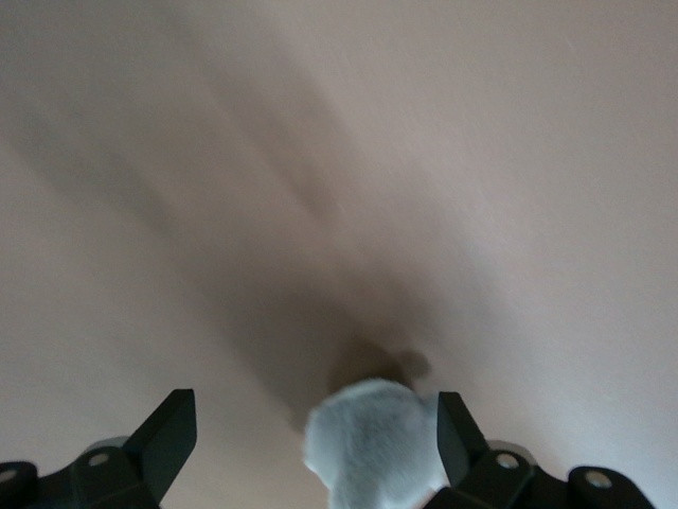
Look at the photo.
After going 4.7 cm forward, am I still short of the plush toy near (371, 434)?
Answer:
Yes.
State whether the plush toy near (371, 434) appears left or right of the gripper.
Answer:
Right.
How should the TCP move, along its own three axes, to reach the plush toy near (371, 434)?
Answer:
2.7 cm to the right, 4.7 cm down and 7.2 cm forward.
